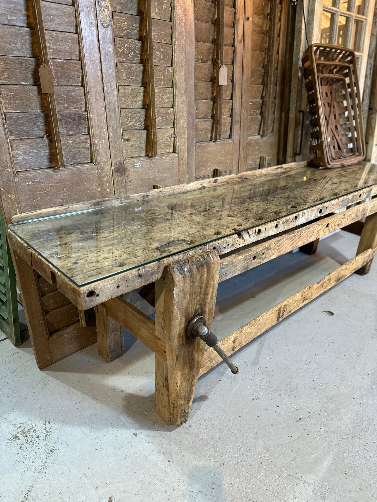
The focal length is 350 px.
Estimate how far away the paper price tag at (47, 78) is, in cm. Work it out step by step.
Opposite edges: (44, 63), (49, 93)
True span ≈ 15.9 cm
Span in the image = √((49 - 44)² + (93 - 63)²) = 30 px
Distance = focal length · true span / span in the image = 350 · 15.9 / 30 = 185.5 cm
